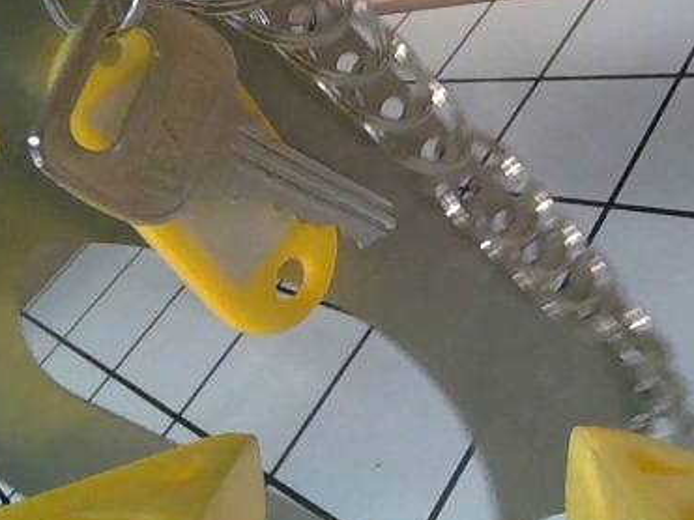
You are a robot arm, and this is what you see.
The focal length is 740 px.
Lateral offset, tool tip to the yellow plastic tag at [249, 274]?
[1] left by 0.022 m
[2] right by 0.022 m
1
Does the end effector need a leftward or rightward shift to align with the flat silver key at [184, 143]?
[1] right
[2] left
2
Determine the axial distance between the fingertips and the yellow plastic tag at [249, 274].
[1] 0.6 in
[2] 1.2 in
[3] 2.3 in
1
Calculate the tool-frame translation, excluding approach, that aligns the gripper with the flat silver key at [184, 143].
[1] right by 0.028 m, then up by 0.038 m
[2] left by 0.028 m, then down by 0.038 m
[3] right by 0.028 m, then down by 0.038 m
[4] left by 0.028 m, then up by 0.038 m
4
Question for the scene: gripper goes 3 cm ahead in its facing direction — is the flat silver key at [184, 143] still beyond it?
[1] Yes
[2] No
2
